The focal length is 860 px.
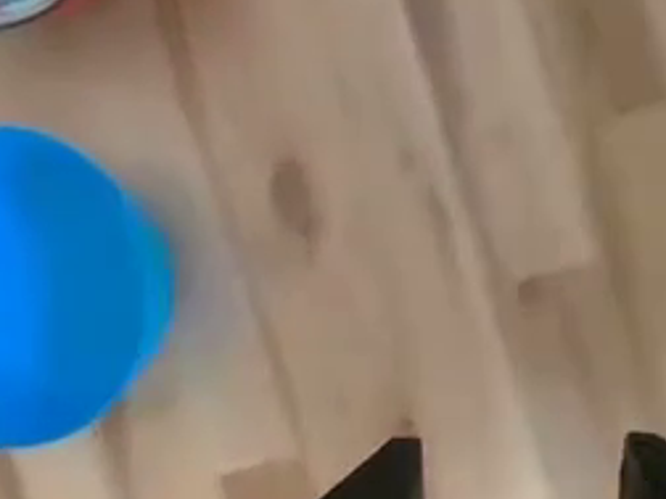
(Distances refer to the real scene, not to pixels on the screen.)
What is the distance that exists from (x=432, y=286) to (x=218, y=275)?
3.53 inches

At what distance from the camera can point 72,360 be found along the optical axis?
1.237ft

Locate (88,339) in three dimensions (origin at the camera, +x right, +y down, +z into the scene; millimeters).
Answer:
(-101, 39, 375)

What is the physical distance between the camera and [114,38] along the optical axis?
1.239 feet

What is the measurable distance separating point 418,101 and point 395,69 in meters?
0.016

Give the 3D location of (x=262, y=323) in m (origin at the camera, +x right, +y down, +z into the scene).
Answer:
(-0.027, 0.031, 0.359)

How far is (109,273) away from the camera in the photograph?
372mm

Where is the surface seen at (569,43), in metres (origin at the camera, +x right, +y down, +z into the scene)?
(0.091, -0.079, 0.328)

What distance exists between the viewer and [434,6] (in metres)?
0.342

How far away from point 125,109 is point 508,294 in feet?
0.579

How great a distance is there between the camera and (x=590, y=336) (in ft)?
1.060

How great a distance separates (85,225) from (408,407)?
0.500ft

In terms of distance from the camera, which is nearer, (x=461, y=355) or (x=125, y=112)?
(x=461, y=355)

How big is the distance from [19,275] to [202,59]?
120mm

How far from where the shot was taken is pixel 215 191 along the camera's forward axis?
365 mm

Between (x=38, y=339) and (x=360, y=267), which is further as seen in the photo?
(x=38, y=339)

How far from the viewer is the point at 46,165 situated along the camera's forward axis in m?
0.349

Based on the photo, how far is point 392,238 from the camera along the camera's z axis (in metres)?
0.345

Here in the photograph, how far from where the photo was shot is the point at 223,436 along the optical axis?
36.3 cm

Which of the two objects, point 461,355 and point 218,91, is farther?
point 218,91
